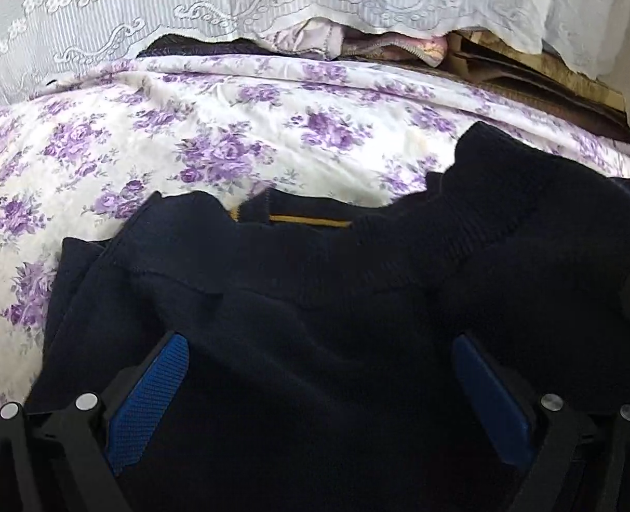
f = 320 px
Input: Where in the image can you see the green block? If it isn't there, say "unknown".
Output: unknown
Input: Locate a dark navy knit sweater with one point. If it isn't there, say "unknown".
Output: <323, 320>
Input: Tell me how far into the scene point <259, 332> sits, measured from the camera. I need it in cm. No need to be exact. Spell it out.
Output: Twelve centimetres.
Input: Can you see a purple-flowered bedsheet?
Output: Yes.
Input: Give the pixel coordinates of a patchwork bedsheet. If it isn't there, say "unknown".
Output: unknown
Input: I'd like the distance from the camera to point <53, 206>. I need it in cm. No need to be exact. Spell it out.
Output: Eighteen centimetres.
